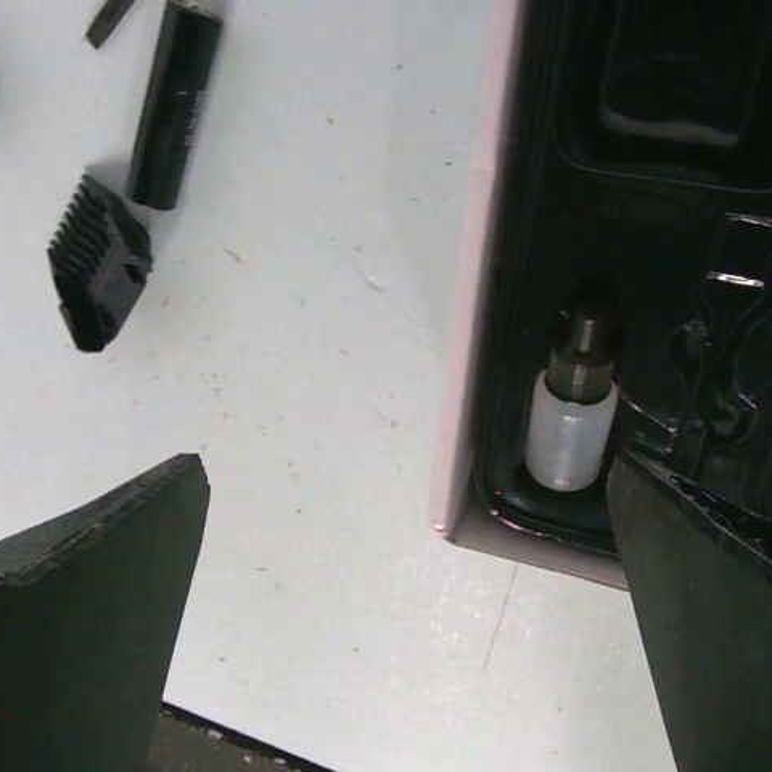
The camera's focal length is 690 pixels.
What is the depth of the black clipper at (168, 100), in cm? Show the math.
Actual size ≈ 1.8 cm
Edges: (144, 95), (201, 108)
Apparent size = √((201 − 144)² + (108 − 95)²) = 58 px
Distance from the camera = focal length × actual size ÷ apparent size = 690 × 1.8 ÷ 58 = 21.4 cm
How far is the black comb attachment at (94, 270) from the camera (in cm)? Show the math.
Actual size ≈ 5.2 cm
Edges: (67, 326), (126, 205)
Apparent size = √((126 − 67)² + (326 − 205)²) = 135 px
Distance from the camera = focal length × actual size ÷ apparent size = 690 × 5.2 ÷ 135 = 26.6 cm
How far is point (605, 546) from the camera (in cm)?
18.4
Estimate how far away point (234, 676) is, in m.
0.33
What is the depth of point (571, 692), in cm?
27.3
